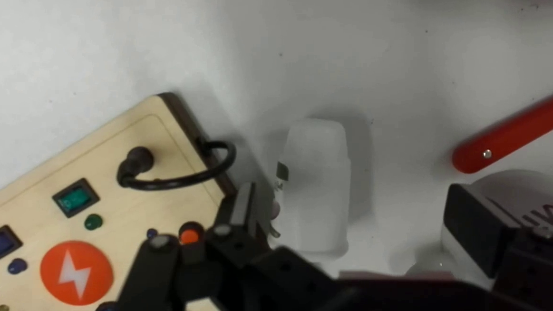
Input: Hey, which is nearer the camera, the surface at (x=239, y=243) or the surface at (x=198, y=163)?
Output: the surface at (x=239, y=243)
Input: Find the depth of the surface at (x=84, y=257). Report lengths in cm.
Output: around 19.6 centimetres
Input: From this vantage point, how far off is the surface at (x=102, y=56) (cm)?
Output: around 19.8 centimetres
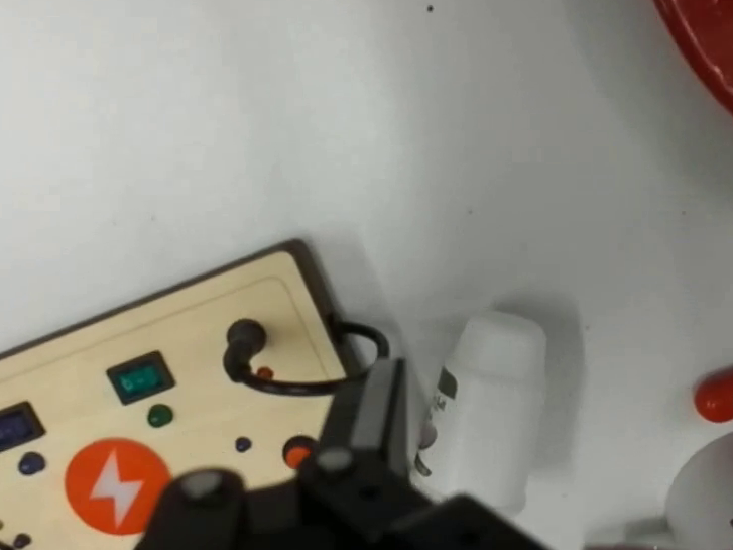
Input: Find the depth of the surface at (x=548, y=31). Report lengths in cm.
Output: around 26.4 centimetres
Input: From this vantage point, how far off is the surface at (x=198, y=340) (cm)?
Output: around 27.6 centimetres
